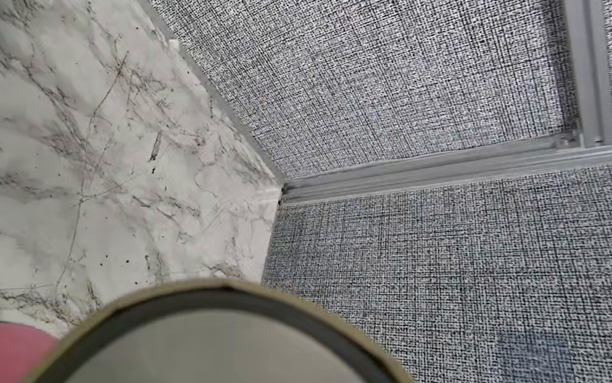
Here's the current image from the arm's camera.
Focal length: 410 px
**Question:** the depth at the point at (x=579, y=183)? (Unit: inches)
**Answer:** 26.0 inches

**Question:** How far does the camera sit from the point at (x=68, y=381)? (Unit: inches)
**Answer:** 2.8 inches

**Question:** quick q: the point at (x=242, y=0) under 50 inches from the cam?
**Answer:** yep

